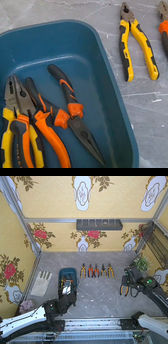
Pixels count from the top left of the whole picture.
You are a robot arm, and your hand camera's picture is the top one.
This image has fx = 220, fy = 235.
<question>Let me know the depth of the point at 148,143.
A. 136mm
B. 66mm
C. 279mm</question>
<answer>C</answer>
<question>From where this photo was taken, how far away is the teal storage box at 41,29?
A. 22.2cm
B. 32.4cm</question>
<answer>B</answer>
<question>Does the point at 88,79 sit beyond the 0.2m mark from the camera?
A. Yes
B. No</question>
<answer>A</answer>
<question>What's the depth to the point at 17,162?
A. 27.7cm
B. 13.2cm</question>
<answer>A</answer>
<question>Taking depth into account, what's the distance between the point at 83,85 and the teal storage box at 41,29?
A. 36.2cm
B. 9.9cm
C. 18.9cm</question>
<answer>B</answer>
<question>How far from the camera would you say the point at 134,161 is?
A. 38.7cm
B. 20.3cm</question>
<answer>B</answer>
